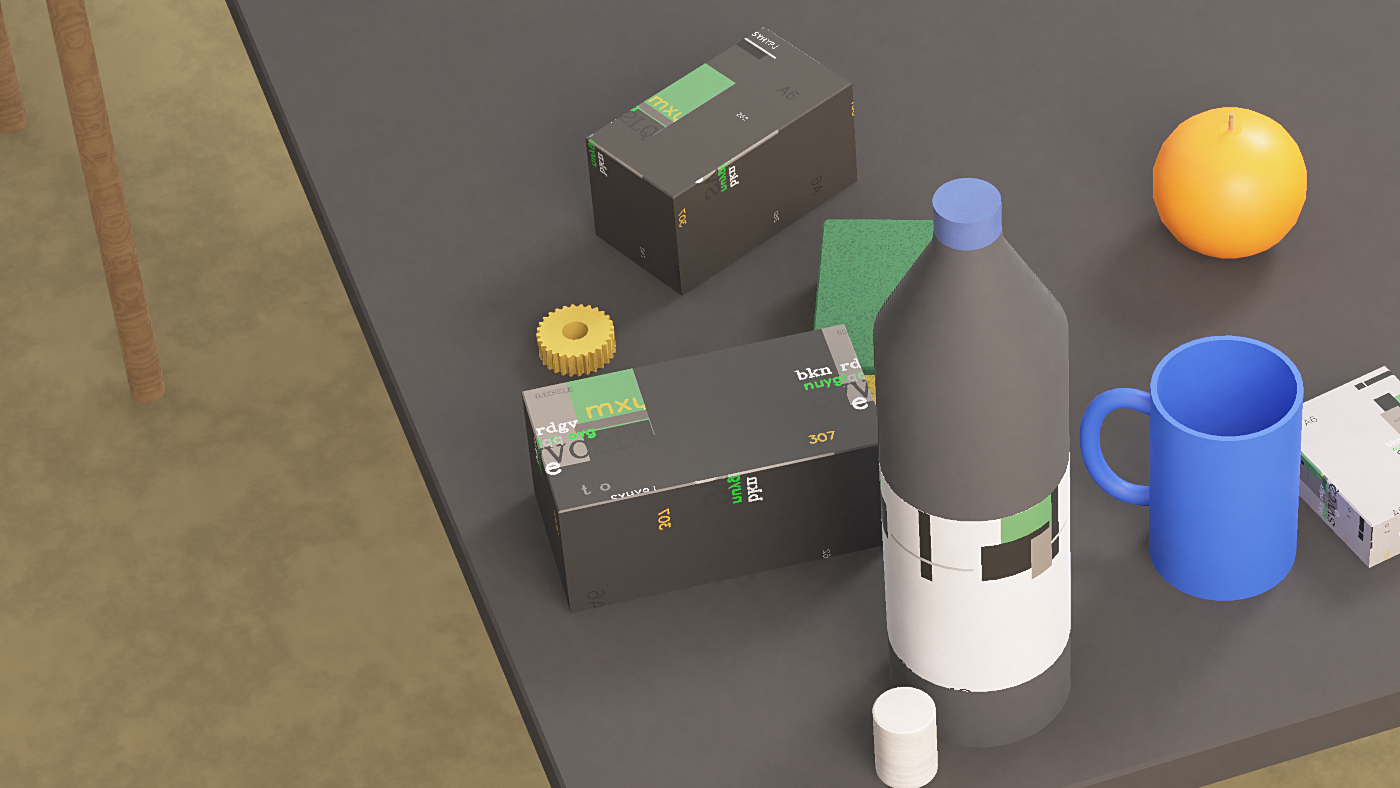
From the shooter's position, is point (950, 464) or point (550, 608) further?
point (550, 608)

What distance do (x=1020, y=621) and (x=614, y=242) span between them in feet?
1.39

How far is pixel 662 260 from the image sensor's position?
7.562 feet

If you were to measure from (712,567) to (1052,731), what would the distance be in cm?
19.6

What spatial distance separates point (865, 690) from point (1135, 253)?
0.34 metres

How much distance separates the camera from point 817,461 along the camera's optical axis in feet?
6.94

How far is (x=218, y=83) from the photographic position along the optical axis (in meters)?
3.78

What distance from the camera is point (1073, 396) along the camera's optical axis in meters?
2.23

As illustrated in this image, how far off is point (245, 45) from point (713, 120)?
356mm

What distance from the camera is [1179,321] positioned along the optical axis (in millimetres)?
2271

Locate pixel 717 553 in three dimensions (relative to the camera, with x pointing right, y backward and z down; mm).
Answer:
(9, -2141, 79)

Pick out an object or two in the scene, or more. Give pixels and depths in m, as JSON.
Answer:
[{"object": "cylinder", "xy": [905, 737], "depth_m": 2.022}, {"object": "bottle", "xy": [975, 478], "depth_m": 1.939}]

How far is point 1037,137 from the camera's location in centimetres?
238.5

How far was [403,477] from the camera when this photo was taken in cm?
341.4

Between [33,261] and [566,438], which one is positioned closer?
[566,438]

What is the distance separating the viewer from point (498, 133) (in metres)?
2.42

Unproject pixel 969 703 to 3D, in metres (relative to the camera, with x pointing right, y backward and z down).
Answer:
(0.128, -2.044, 0.147)

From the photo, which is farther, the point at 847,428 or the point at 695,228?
the point at 695,228
